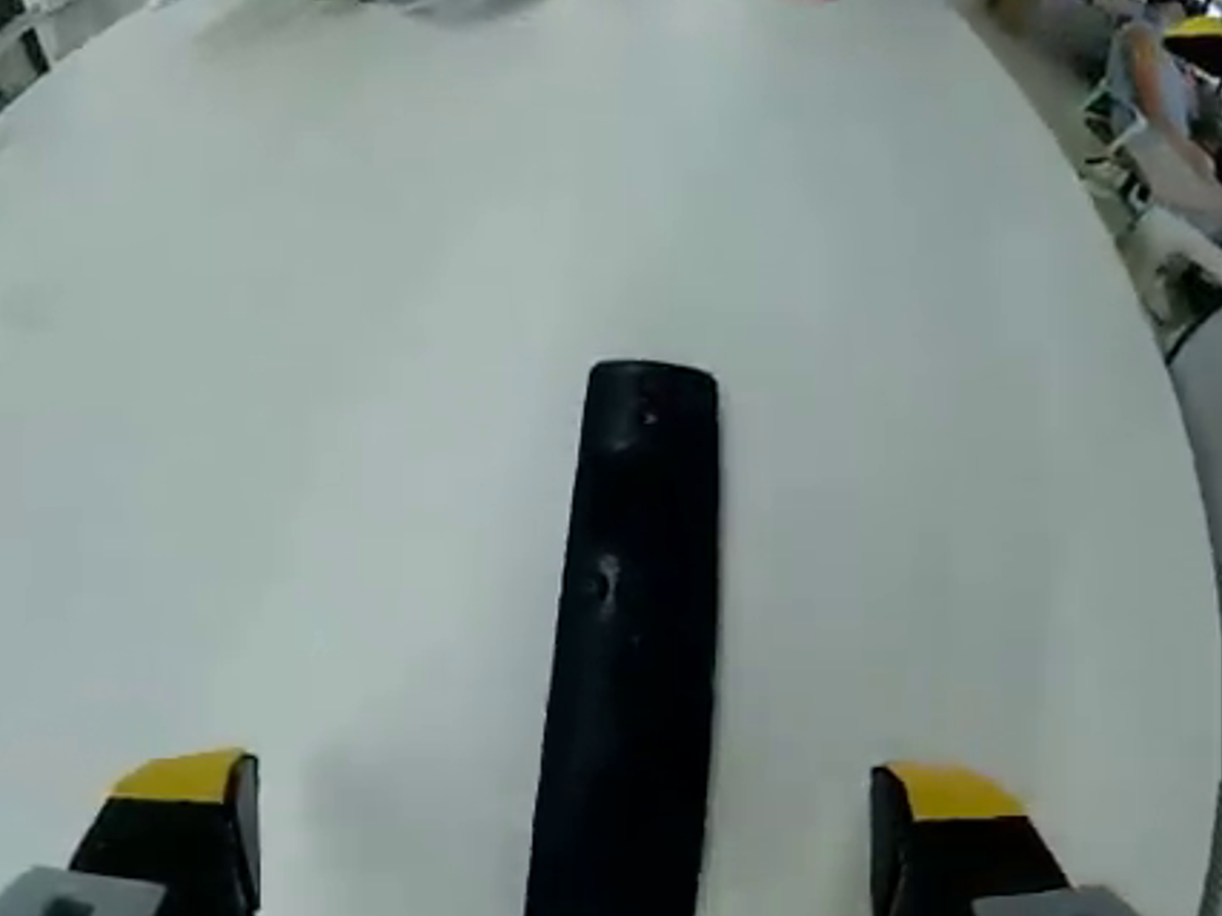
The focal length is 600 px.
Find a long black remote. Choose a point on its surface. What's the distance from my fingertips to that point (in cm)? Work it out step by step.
Where the fingertips would meet: at (560, 702), depth ~ 12.4 cm
Long black remote: at (628, 742), depth ~ 12.3 cm
Ahead = object depth - fingertip depth = 12.3 - 12.4 = -0.1 cm
Right of the fingertips ~ 1.5 cm
Down from the fingertips ~ 1.0 cm
Distance = sqrt(ahead**2 + right**2 + down**2) = sqrt((-0.1)**2 + 1.5**2 + 1.0**2) = 1.8 cm
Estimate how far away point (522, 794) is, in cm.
12.6
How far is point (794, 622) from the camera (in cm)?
14.5
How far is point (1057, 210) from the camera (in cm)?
25.1
